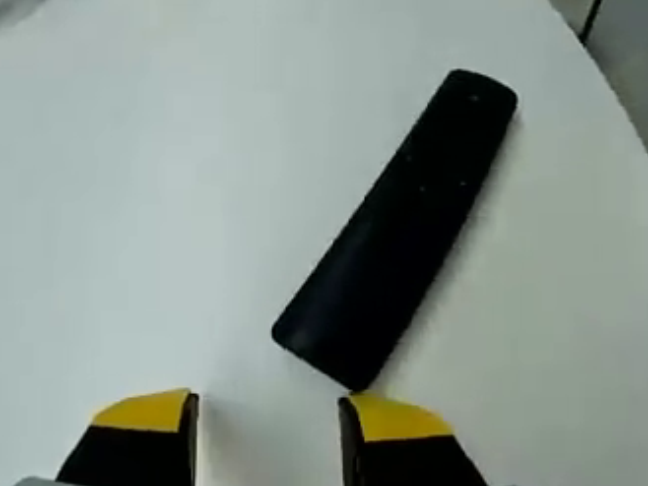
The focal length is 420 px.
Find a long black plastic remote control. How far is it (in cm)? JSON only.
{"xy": [347, 315], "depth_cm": 12.9}
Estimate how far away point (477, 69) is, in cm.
20.0
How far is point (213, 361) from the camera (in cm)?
13.7
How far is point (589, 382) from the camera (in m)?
0.11
